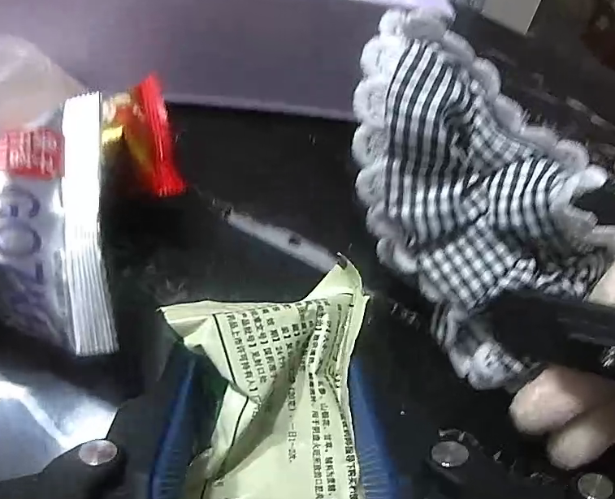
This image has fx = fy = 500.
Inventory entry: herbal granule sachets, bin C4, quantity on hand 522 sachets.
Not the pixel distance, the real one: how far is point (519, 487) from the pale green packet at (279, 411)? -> distance from point (519, 487) to the pale green packet at (279, 411) is roughly 5.8 cm
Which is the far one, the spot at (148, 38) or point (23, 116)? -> Of the spot at (148, 38) and point (23, 116), the one sitting further away is the spot at (148, 38).
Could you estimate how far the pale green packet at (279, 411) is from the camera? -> The pale green packet at (279, 411) is at a depth of 11.2 cm.
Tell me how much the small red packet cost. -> Can't tell from the photo.
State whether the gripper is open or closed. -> Open, around a packet.
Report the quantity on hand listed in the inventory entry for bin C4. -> The entry lists 522 sachets on hand.
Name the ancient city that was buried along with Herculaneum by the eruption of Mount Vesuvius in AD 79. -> Pompeii
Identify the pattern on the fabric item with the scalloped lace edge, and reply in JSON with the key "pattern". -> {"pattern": "black and white gingham check"}
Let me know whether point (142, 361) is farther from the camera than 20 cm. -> no
